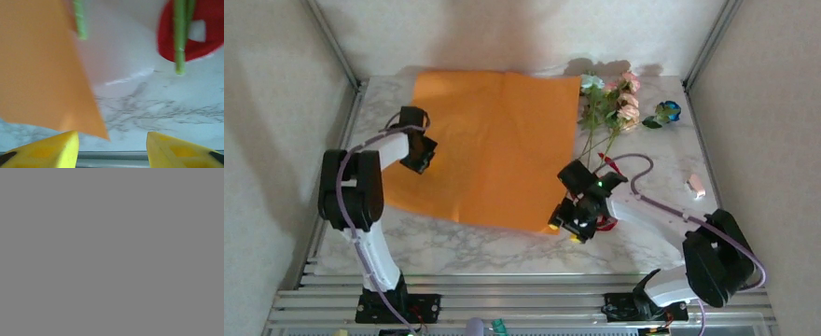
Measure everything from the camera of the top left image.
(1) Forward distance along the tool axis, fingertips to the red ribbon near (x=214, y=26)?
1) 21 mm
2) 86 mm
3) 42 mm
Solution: 1)
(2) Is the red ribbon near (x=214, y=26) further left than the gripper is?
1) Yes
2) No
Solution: 2)
